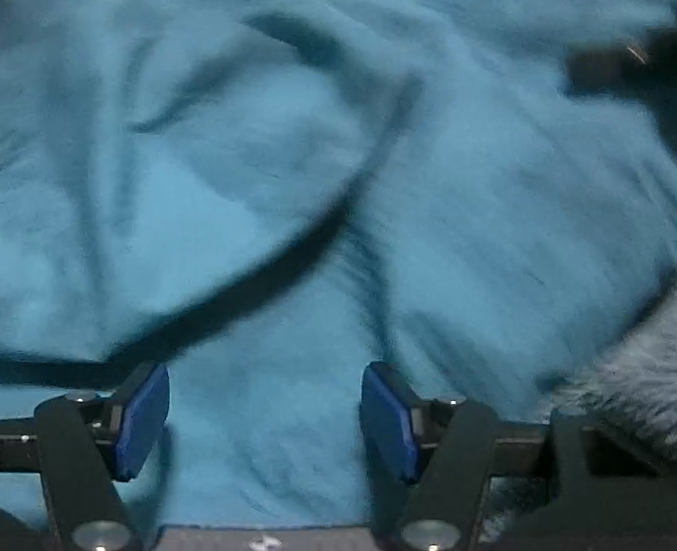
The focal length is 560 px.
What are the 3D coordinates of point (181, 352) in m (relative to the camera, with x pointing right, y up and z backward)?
(-0.055, -0.028, -0.190)

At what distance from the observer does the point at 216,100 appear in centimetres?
22.4

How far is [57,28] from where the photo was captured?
21.1 centimetres

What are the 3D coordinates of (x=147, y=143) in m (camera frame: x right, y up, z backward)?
(-0.077, 0.053, -0.211)

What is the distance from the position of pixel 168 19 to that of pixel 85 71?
47 millimetres

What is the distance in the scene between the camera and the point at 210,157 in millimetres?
215

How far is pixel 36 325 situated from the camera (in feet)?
0.575

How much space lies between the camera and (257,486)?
16.7 centimetres

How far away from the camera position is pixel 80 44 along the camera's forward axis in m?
0.209

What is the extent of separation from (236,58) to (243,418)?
151 mm

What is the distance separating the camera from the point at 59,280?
0.617ft

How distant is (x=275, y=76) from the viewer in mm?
233

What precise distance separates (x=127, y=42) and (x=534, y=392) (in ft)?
0.699

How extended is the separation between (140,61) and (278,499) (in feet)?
0.590

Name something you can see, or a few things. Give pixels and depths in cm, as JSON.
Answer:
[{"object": "teal garment", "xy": [115, 160], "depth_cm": 19.8}]
